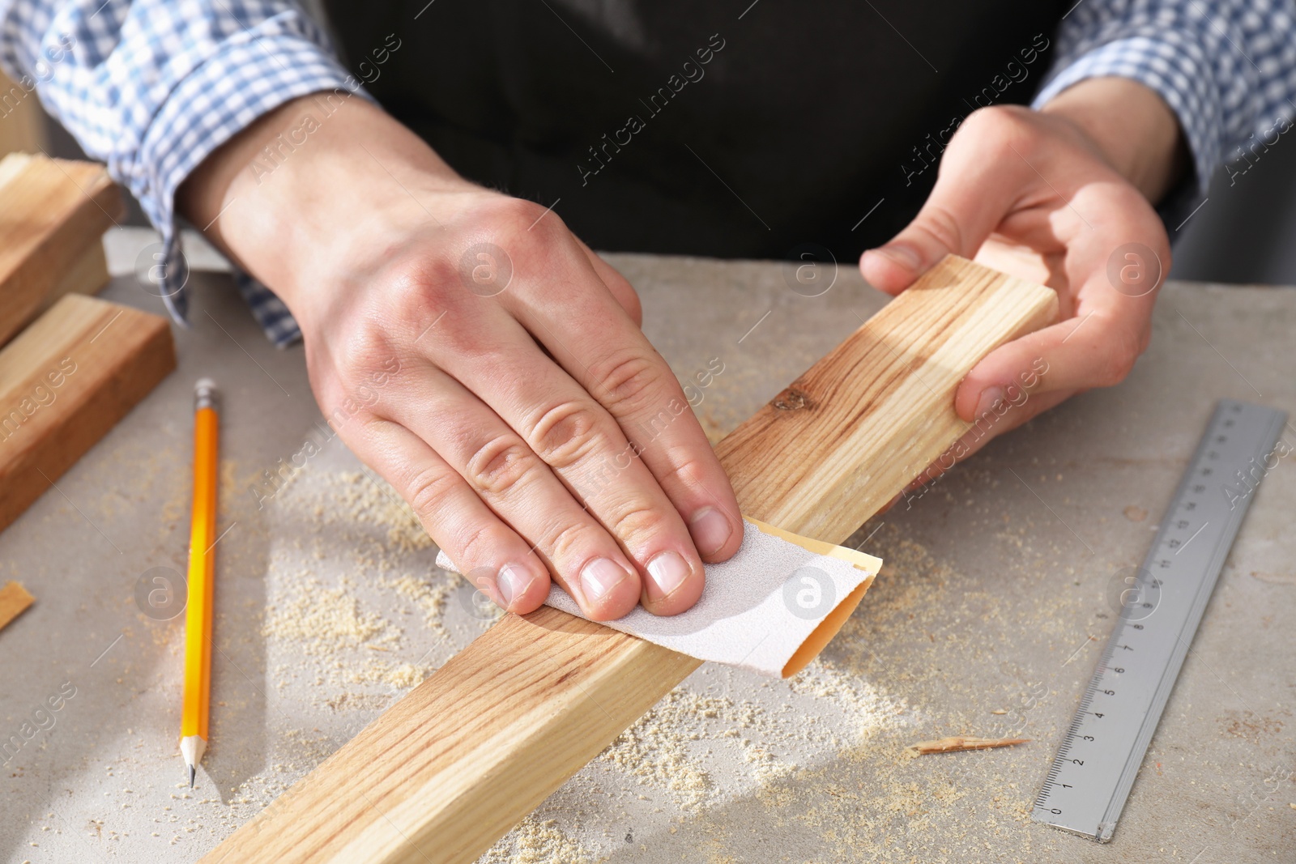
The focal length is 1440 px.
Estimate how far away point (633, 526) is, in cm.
48.0
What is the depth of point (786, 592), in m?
0.469
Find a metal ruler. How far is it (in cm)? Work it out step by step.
Pixel: (1160, 621)
Edges: (1067, 827), (1254, 407)
Size in pixels = √((1254 - 1067)² + (827 - 407)²) = 460 px
Real size ≈ 17.4 cm
Depth = focal length · real size / size in pixels = 1440 · 17.4 / 460 = 54.5 cm
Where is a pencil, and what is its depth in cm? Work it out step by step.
Pixel: (200, 580)
Edges: (192, 786), (207, 378)
Size in pixels = √((207 - 192)² + (786 - 378)²) = 408 px
Real size ≈ 15.5 cm
Depth = focal length · real size / size in pixels = 1440 · 15.5 / 408 = 54.7 cm
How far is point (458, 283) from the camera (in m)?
0.524
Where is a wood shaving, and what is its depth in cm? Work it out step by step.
Pixel: (959, 745)
Edges: (905, 749), (1029, 740)
Size in pixels = √((1029 - 905)² + (749 - 740)²) = 124 px
Real size ≈ 4.4 cm
Depth = focal length · real size / size in pixels = 1440 · 4.4 / 124 = 51.1 cm
